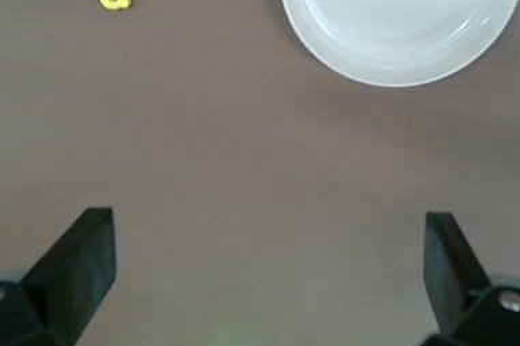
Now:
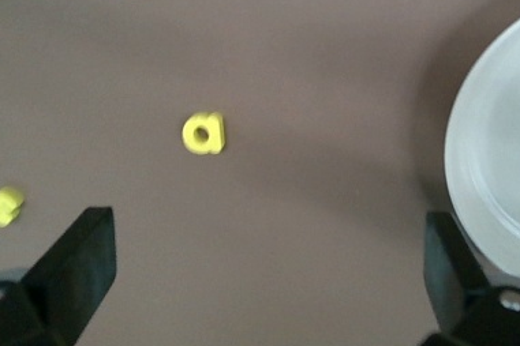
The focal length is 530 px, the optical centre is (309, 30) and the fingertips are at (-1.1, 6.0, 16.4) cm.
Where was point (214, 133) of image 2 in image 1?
out of view
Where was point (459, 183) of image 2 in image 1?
[296, 10]
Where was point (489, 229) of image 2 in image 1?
[323, 43]
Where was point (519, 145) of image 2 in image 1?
out of view
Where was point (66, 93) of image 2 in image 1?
out of view
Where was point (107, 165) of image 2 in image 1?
[45, 27]
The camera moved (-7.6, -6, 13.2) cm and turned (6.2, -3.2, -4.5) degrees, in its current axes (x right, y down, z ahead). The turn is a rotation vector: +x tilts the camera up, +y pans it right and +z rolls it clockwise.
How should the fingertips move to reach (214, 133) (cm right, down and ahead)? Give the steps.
Same point in image 1: out of view, so can't triangulate
Depth ≈ 33.8 cm
Right of the camera = (x - centre x) · depth / focal length = (214 - 309) · 33.8 / 530 = -6.1 cm
Down from the camera = (y - centre y) · depth / focal length = (133 - 30) · 33.8 / 530 = 6.6 cm
From the fingertips = (right, down, depth) - fingertips = (-6.1, 6.6, 33.8) - (-1.1, 6.0, 16.4) = (-5.0, 0.6, 17.4) cm
Between the fingers? no
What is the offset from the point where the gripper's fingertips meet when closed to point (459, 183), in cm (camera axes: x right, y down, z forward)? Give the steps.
Same point in image 1: (296, 10)
Lens distortion: small
Without the rotation = (296, 10) rotated by (-6.2, 3.2, 4.5) degrees = (325, 68)
Disparity in x = 325 - 459 = -134 px
Pixels from centre = 325 - 309 = 16 px
Depth = (focal length · move right - pixels from centre · move ahead) / disparity = (530 · (-7.6) - 16 · 13.2) / (-134) = (-4028 - 211.2) / (-134) = -4239.2 / (-134) = 31.6 cm
Right of the camera = (x - centre x) · depth / focal length = (459 - 309) · 31.6 / 530 = 8.9 cm
Down from the camera = (y - centre y) · depth / focal length = (183 - 30) · 31.6 / 530 = 9.1 cm
From the fingertips = (right, down, depth) - fingertips = (8.9, 9.1, 31.6) - (-1.1, 6.0, 16.4) = (10.0, 3.1, 15.2) cm
Between the fingers? no
